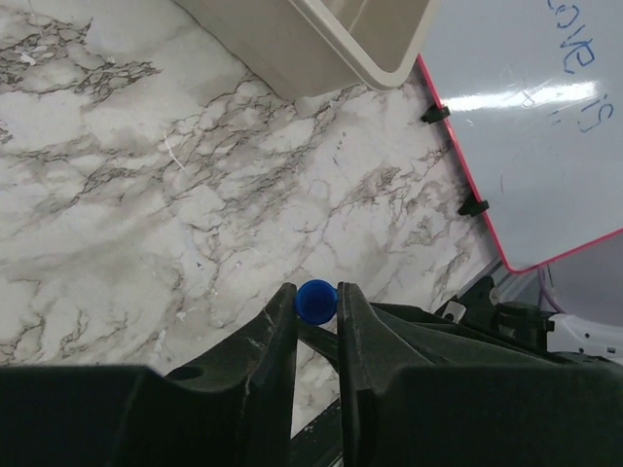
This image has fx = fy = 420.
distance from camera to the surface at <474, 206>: 60.7 cm
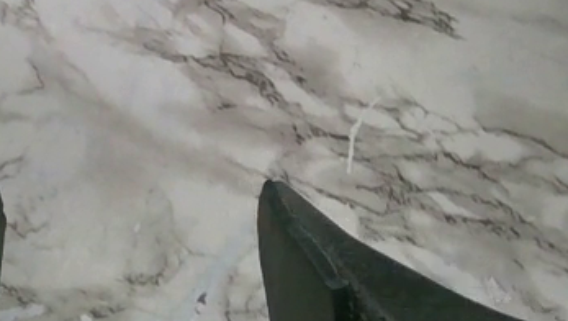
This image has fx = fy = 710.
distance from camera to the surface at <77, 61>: 31.5 cm
